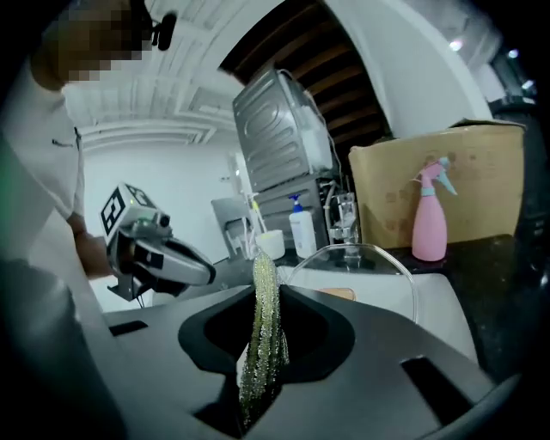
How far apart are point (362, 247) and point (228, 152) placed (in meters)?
2.839

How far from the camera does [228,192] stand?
2345 mm

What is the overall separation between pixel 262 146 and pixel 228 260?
721 mm

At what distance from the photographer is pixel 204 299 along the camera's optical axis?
0.072 m

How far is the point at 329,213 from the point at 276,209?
344 millimetres

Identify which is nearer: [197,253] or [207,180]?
[197,253]

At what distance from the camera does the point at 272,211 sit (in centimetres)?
88.0

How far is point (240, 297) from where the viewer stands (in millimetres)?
81

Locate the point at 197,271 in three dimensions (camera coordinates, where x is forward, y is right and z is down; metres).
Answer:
(0.131, -0.088, 0.060)

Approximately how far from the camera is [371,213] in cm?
30.2

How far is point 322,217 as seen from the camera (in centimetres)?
66.7

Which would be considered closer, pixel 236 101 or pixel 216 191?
pixel 236 101

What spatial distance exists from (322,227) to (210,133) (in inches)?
92.26

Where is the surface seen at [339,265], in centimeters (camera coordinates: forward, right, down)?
(31.5, 17.6, 12.3)

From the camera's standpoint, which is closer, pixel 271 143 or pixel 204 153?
pixel 271 143

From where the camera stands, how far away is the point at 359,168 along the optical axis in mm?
295

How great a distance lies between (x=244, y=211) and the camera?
7.708 ft
